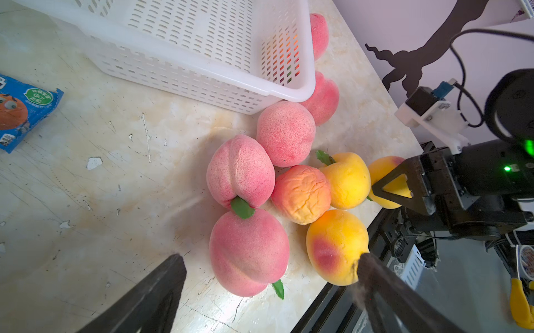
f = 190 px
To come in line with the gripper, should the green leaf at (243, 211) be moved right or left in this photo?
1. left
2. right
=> 2
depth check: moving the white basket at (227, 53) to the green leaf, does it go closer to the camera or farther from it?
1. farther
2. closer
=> 2
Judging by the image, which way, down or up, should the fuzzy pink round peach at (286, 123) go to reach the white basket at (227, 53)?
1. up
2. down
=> 1
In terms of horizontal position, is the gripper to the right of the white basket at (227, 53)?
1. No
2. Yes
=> 2
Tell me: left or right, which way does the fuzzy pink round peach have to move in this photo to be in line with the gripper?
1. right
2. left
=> 2
